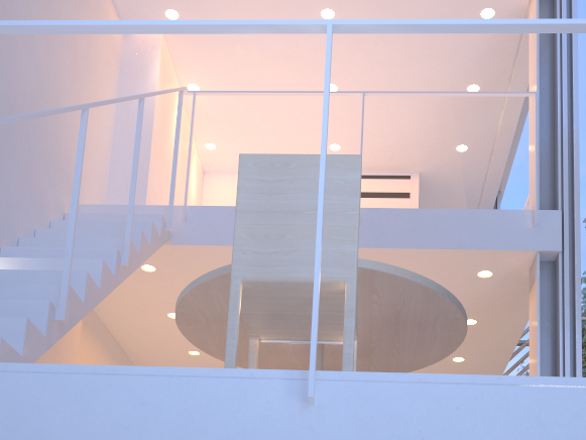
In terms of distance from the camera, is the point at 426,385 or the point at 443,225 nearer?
the point at 426,385

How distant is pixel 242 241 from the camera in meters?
1.33

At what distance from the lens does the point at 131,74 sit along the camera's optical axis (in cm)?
405

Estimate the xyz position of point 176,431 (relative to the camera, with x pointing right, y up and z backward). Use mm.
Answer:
(-150, -258, -1036)

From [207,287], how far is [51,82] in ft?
6.01

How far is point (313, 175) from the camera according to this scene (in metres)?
1.38

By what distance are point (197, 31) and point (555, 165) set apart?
2388mm

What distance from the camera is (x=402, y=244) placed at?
10.6 ft

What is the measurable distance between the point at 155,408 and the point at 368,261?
0.59 meters

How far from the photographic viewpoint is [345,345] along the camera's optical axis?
1.24 metres

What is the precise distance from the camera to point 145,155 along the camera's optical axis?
12.6ft

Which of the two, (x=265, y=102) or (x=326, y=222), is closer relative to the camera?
(x=326, y=222)

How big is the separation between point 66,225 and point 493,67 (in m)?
2.15

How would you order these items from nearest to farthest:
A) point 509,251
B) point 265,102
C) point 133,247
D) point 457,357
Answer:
1. point 133,247
2. point 509,251
3. point 457,357
4. point 265,102

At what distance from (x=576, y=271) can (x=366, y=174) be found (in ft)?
6.52

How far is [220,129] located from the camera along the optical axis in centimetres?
474

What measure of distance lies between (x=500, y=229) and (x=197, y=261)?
1171mm

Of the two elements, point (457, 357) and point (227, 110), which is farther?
point (227, 110)

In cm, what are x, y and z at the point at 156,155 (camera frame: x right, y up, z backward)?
(-60, 25, -396)

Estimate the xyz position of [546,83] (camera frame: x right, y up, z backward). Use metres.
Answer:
(1.00, 0.50, -3.61)

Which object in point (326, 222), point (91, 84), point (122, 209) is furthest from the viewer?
point (91, 84)

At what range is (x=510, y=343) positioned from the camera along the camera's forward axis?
12.9ft

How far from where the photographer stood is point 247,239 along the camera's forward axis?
133cm
